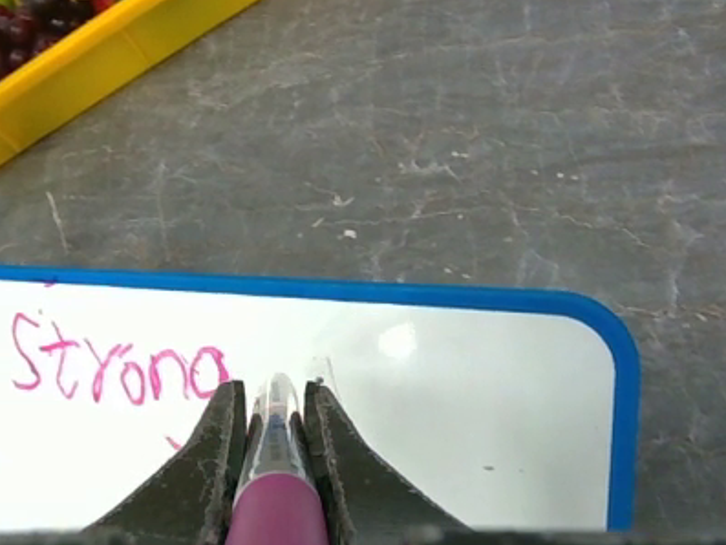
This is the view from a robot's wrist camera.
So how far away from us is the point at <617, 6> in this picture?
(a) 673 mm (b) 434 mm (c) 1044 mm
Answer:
b
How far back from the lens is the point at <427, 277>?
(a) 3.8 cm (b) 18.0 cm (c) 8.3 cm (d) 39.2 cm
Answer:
d
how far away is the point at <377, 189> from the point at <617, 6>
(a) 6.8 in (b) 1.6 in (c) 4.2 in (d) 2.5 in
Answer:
a
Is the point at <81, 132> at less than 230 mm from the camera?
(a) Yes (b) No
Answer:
b
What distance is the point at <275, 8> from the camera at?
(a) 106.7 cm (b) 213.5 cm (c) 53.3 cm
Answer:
c
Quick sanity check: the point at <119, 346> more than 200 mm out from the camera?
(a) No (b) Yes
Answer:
b
